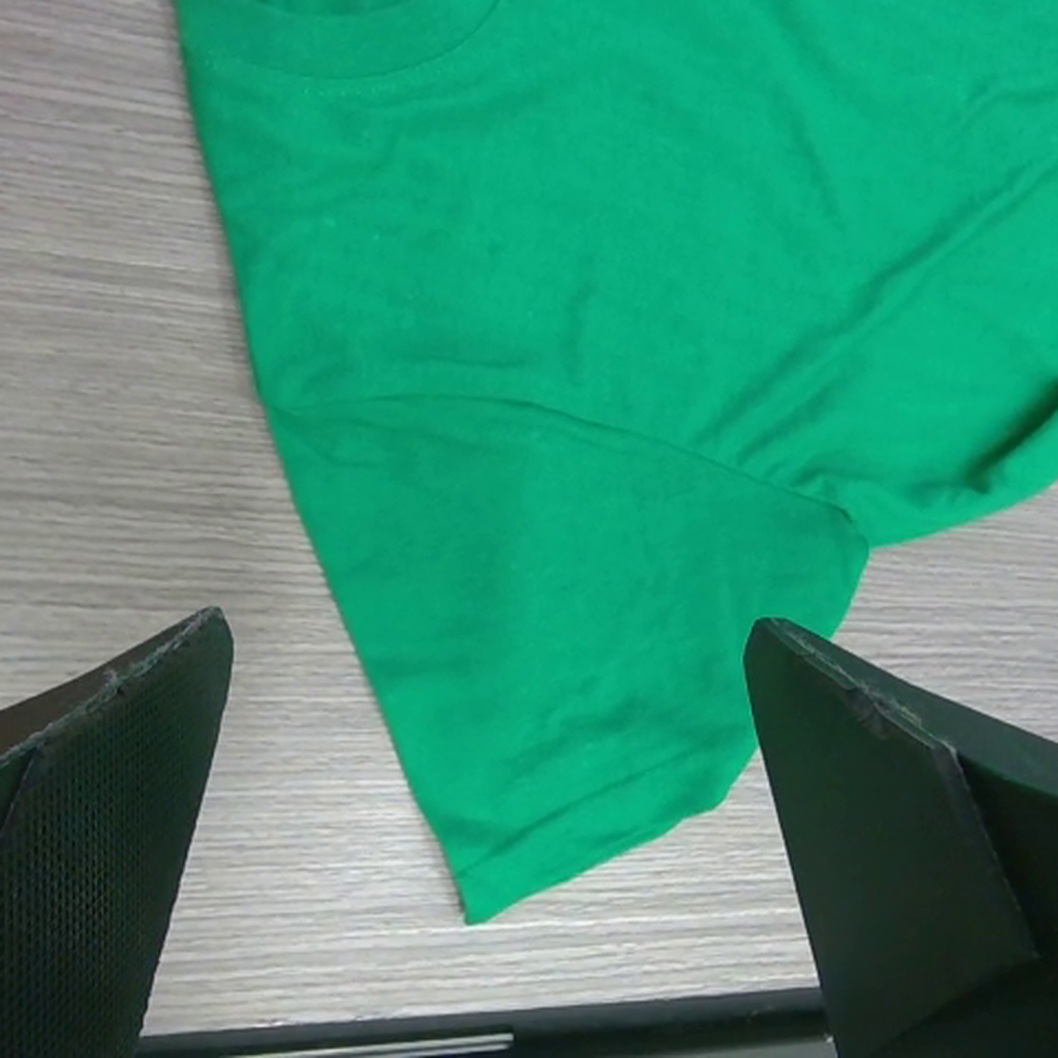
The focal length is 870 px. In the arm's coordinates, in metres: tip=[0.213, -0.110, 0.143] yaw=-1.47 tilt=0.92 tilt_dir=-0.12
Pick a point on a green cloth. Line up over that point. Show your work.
Green cloth: pixel (657, 307)
Where the gripper would land: (387, 598)
Error right in the image ≈ 0.092 m
Error up in the image ≈ 0.097 m
Image right, in the arm's axes = (cos(yaw), sin(yaw)) = (cos(-1.47), sin(-1.47)) = (0.101, -0.995)
Image up, in the arm's axes = (-sin(yaw), cos(yaw)) = (0.995, 0.101)
Move = error right · image right + error up · image up = 0.092 · (0.101, -0.995) + 0.097 · (0.995, 0.101) = (0.106, -0.082) m
Target = tip + move = (0.213, -0.110) + (0.106, -0.082) = (0.319, -0.192) m
Length of the move = √(0.106² + (-0.082)²) = 0.134 m
Lined up to begin with (within 0.02 m)? 0.134 ≥ 0.02, so no
